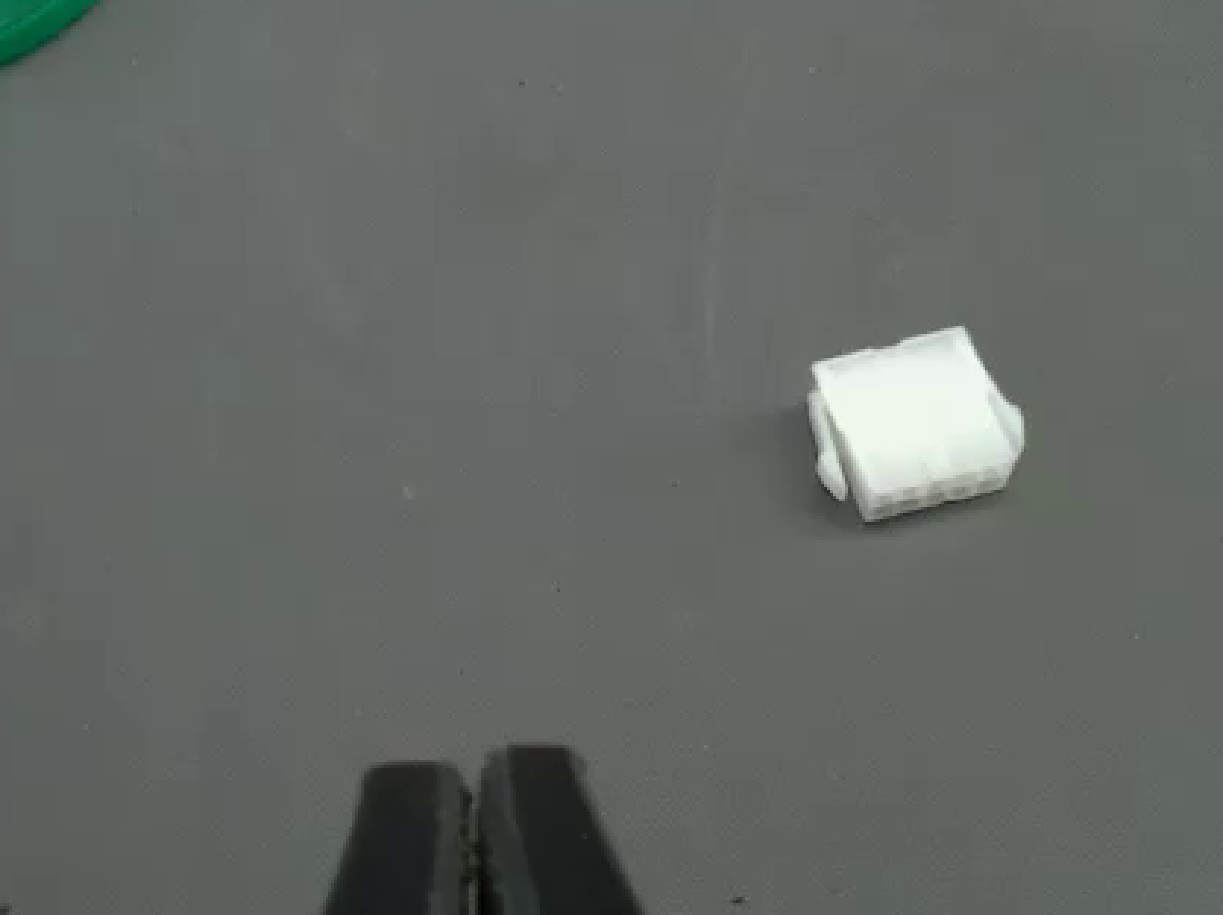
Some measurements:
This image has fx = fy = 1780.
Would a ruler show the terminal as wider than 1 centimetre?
Yes
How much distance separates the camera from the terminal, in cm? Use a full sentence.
The distance from the camera to the terminal is 28.1 centimetres.
